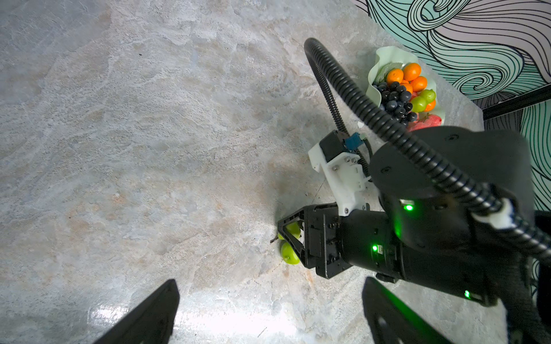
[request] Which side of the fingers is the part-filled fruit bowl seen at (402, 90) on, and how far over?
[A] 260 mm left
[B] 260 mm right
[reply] [B] 260 mm right
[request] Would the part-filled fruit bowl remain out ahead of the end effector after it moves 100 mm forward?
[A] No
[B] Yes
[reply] [B] Yes
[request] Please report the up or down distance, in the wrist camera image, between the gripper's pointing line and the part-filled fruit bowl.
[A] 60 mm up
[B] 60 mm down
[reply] [A] 60 mm up
